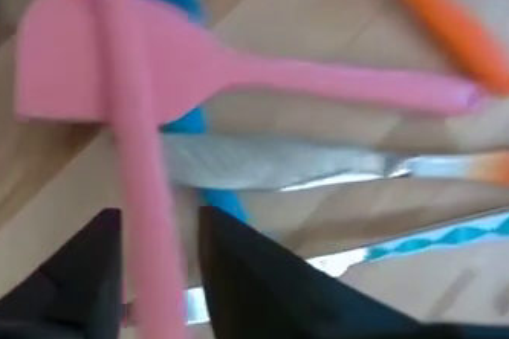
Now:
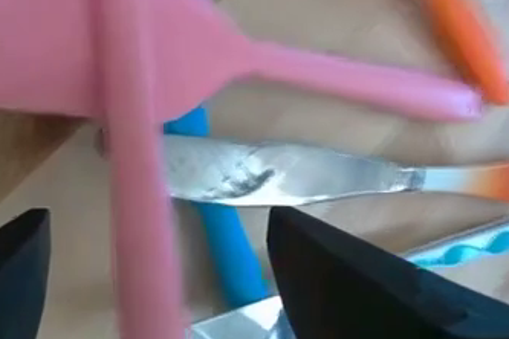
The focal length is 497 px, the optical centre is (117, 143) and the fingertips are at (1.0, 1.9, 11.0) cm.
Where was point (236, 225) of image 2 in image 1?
[235, 205]
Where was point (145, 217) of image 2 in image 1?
[148, 202]
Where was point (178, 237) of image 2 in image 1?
[179, 217]
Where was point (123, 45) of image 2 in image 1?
[125, 67]
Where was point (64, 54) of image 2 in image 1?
[82, 77]
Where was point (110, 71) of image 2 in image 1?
[116, 89]
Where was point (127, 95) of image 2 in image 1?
[131, 104]
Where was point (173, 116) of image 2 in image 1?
[169, 120]
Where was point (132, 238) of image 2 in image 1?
[138, 220]
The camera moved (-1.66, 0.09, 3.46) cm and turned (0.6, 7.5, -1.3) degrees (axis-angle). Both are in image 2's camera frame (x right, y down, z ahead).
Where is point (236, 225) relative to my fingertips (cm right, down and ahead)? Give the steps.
In image 1: (235, 205)
Lens distortion: small
Without the rotation = (235, 205) rotated by (-0.6, -7.5, 1.3) degrees = (167, 211)
Parallax in x = 167 - 236 = -69 px
Pixels from centre = 167 - 117 = 50 px
Depth = (focal length * move right - pixels from centre * move ahead) / parallax = (497 * (-1.66) - 50 * 3.46) / (-69) = (-825.02 - 173) / (-69) = -998.02 / (-69) = 14.5 cm
Right of the camera = (x - centre x) * depth / focal length = (236 - 117) * 14.5 / 497 = 3.5 cm
Down from the camera = (y - centre y) * depth / focal length = (225 - 143) * 14.5 / 497 = 2.4 cm
Offset = (right, down, depth) - fingertips = (3.5, 2.4, 14.5) - (1.0, 1.9, 11.0) = (2.5, 0.5, 3.5) cm
Is that point where the fingertips would close? no
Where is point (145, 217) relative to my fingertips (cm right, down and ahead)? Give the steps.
In image 1: (148, 202)
Lens distortion: small
Without the rotation = (148, 202) rotated by (-0.6, -7.5, 1.3) degrees = (81, 207)
Parallax in x = 81 - 145 = -64 px
Pixels from centre = 81 - 117 = -36 px
Depth = (focal length * move right - pixels from centre * move ahead) / parallax = (497 * (-1.66) - (-36) * 3.46) / (-64) = (-825.02 - (-124.56)) / (-64) = -700.46 / (-64) = 10.9 cm
Right of the camera = (x - centre x) * depth / focal length = (145 - 117) * 10.9 / 497 = 0.6 cm
Down from the camera = (y - centre y) * depth / focal length = (217 - 143) * 10.9 / 497 = 1.6 cm
Offset = (right, down, depth) - fingertips = (0.6, 1.6, 10.9) - (1.0, 1.9, 11.0) = (-0.4, -0.3, -0.1) cm
Is that point where the fingertips would close? yes
